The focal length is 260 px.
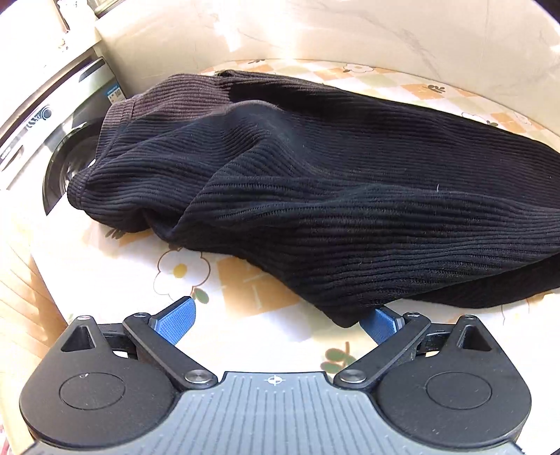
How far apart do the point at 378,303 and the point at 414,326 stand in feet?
0.101

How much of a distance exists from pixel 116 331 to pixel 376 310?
0.367 ft

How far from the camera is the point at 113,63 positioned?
1.972 feet

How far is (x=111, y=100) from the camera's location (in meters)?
0.642

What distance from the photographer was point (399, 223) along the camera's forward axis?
5.02 inches

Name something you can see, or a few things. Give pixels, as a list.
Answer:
- table [105, 280]

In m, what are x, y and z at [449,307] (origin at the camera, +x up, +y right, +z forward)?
(-0.045, 0.105, 0.134)

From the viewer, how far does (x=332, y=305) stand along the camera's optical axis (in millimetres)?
125

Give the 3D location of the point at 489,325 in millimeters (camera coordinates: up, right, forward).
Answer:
(-59, 139, 125)

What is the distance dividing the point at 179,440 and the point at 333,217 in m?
0.118

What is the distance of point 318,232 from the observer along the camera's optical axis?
13.5 centimetres

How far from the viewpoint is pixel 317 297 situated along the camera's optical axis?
0.432 feet

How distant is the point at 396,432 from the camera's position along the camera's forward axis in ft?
0.124

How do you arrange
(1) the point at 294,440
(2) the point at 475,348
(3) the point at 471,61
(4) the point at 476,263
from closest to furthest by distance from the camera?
(1) the point at 294,440, (2) the point at 475,348, (4) the point at 476,263, (3) the point at 471,61

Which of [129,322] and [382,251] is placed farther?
[382,251]

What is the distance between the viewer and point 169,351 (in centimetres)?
7.0

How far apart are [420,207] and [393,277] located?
41mm
